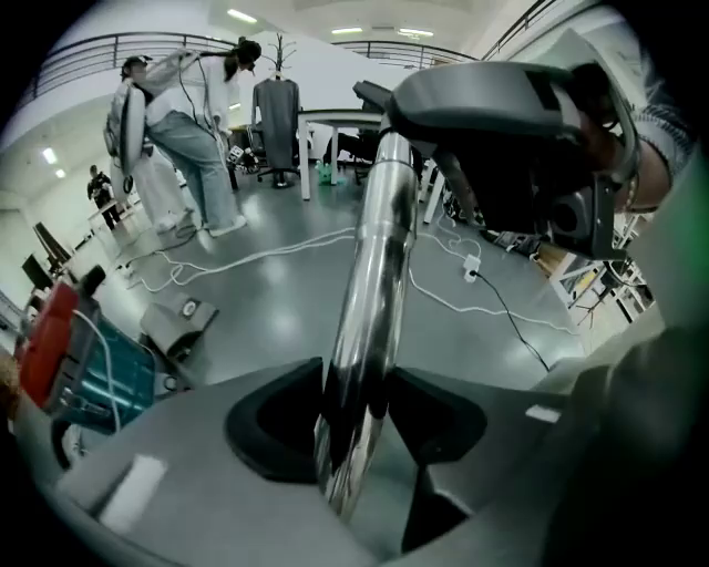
Q: What's the distance from my viewpoint to the spot at (198, 264) (mm)?
A: 726
Q: How much distance lies between the spot at (332, 310) and the spot at (294, 236), point to point (mm)?
A: 586
Q: How far is the glossy floor @ (276, 305) from me, looking through this camera (mm)?
A: 603
